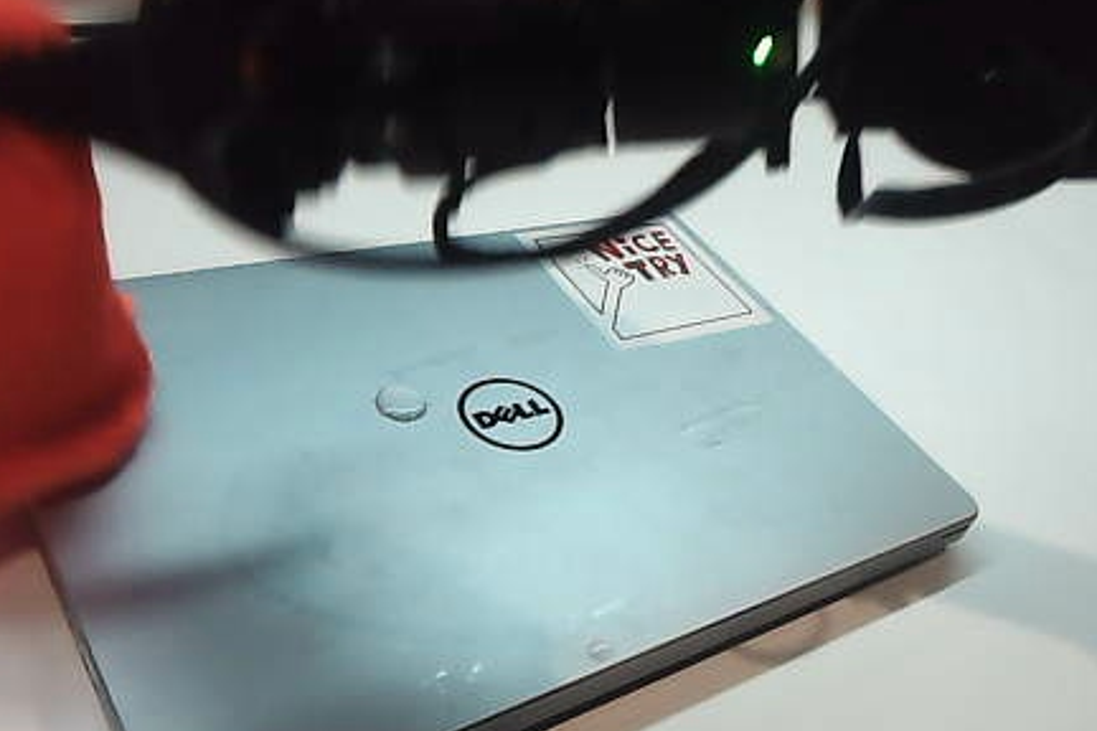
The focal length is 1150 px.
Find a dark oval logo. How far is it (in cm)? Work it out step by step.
Location: (509, 414)
Endpoints: (460, 414), (562, 414)
Apparent size = 562 − 460 = 102 px
Physical size ≈ 3.9 cm
Depth = focal length × physical size ÷ apparent size = 1150 × 3.9 ÷ 102 = 44.0 cm
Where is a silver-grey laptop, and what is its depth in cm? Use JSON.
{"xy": [420, 516], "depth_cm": 39.0}
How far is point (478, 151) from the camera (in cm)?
28.8
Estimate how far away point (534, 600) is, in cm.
37.6
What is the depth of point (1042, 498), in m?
0.524
